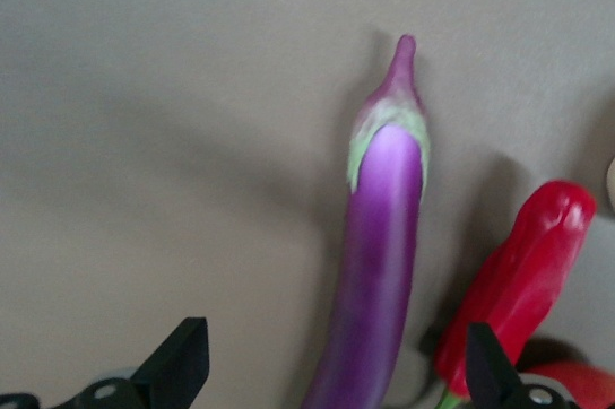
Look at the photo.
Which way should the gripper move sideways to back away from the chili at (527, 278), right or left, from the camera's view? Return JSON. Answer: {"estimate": "left"}
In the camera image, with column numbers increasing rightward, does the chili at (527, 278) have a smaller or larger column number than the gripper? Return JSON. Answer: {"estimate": "larger"}
